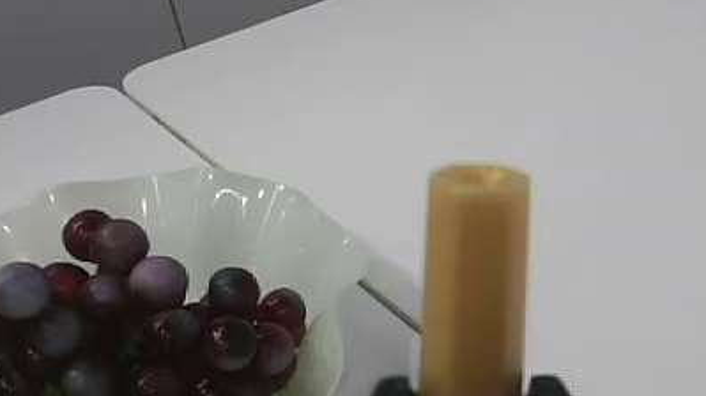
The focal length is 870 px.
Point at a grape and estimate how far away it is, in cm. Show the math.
Position in the image: (18, 290)
Opposite edges: (19, 262), (19, 319)
Size in pixels = 319 − 262 = 57 px
Actual size ≈ 1.8 cm
Distance = focal length × actual size ÷ size in pixels = 870 × 1.8 ÷ 57 = 27.5 cm
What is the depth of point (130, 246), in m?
0.301
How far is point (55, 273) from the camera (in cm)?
30.0
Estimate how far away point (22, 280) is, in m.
0.279
